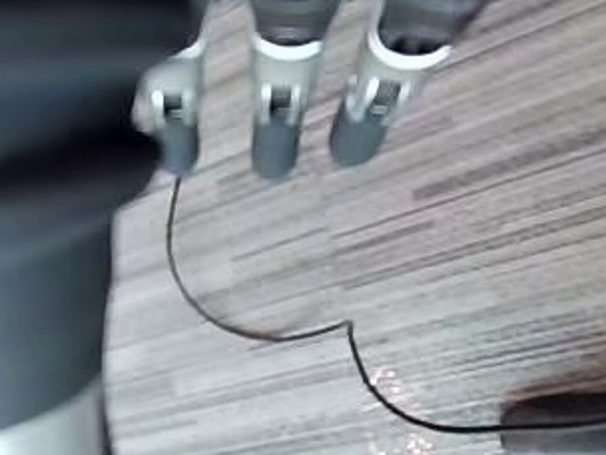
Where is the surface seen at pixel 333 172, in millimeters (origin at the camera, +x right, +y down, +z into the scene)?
(32, -60, 709)

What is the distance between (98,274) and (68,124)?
0.033 meters

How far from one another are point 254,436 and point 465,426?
221 millimetres

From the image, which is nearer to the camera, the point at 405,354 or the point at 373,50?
the point at 373,50

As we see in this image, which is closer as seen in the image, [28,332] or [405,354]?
[28,332]

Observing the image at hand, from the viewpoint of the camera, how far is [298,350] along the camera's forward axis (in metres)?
0.672

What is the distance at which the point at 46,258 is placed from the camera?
0.078 m

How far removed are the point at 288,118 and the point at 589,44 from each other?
0.581 metres

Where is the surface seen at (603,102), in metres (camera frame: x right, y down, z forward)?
(0.271, -0.111, 0.645)

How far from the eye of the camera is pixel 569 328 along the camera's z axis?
601mm

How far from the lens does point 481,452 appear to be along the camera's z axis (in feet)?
1.956

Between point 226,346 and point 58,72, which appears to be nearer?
point 58,72

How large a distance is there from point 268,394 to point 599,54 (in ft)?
1.521

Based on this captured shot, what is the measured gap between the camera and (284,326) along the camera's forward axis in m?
0.683

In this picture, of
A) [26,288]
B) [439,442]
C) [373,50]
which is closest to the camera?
[26,288]

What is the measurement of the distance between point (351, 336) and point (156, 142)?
1.960 ft

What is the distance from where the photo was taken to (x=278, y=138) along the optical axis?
17.6 cm

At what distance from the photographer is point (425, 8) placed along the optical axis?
9.4cm

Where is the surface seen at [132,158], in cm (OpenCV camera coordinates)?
(-2.1, -0.9, 7.4)

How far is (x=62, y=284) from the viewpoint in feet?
0.276

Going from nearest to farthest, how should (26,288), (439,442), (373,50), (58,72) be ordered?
(58,72)
(26,288)
(373,50)
(439,442)

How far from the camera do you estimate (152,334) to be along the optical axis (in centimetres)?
73.4

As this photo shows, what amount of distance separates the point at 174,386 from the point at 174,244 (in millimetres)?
179
